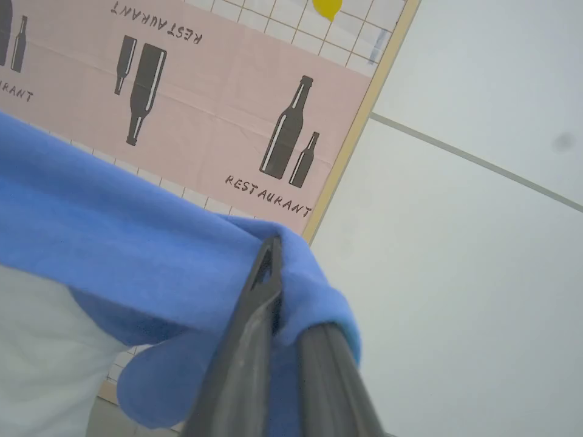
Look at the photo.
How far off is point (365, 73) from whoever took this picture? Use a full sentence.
The range from the camera to point (365, 73) is 59.3 cm.
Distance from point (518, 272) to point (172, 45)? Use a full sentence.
A string stretched from point (172, 45) to point (518, 272) would measure 100.1 cm.
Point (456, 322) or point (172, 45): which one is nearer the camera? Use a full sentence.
Of point (456, 322) and point (172, 45), the one in front from the camera's view is point (172, 45).
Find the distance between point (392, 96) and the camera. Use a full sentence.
The range from the camera to point (392, 96) is 69.3 cm.
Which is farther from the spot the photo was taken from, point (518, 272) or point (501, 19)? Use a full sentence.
Between point (501, 19) and point (518, 272), the one that lies farther from the camera is point (518, 272).
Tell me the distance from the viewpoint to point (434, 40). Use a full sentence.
Relative to the camera, point (434, 40) sits at a depth of 67.6 cm.
